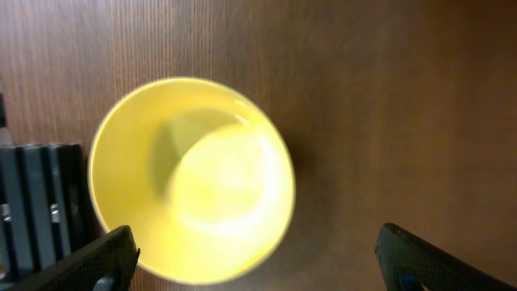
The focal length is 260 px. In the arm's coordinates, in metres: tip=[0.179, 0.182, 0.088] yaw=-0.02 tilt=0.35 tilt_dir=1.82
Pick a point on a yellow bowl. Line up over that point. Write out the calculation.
Yellow bowl: pixel (191, 175)
Spot straight below the gripper: (271, 176)
Error right in the picture ≈ -0.061 m
Error up in the picture ≈ -0.001 m
Picture right, in the arm's axes = (cos(yaw), sin(yaw)) = (cos(-0.02), sin(-0.02)) = (1.000, -0.020)
Picture up, in the arm's axes = (-sin(yaw), cos(yaw)) = (0.020, 1.000)
Move = error right * picture right + error up * picture up = -0.061 * (1.000, -0.020) + (-0.001) * (0.020, 1.000) = (-0.061, 0.000) m
New position = tip + move = (0.179, 0.182) + (-0.061, 0.000) = (0.118, 0.182) m
Distance to move = sqrt((-0.061)^2 + 0.000^2) = 0.061 m
Lined up already (within 0.02 m)? 0.061 >= 0.02, so no
